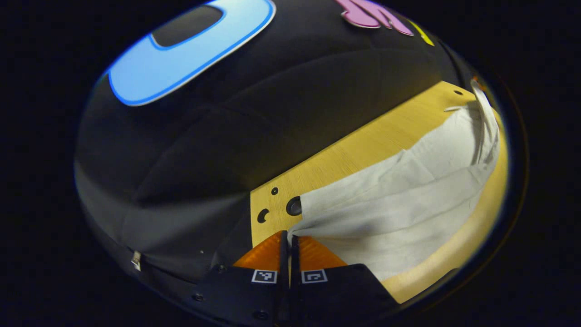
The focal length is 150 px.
Question: What's the camera's distance to the spot at pixel (x=294, y=156)?
Answer: It's about 36.9 centimetres away.

Question: What's the camera's distance to the black cloth wall at (x=272, y=113)?
Answer: It's about 24.7 centimetres away.

Question: What's the camera's distance to the spot at pixel (x=240, y=199)?
Answer: It's about 43.1 centimetres away.

Question: What's the camera's distance to the spot at pixel (x=327, y=186)?
Answer: It's about 30.6 centimetres away.

Question: What's the camera's distance to the spot at pixel (x=277, y=92)?
Answer: It's about 21.4 centimetres away.

Question: What's the camera's distance to the spot at pixel (x=302, y=64)?
Answer: It's about 18.0 centimetres away.

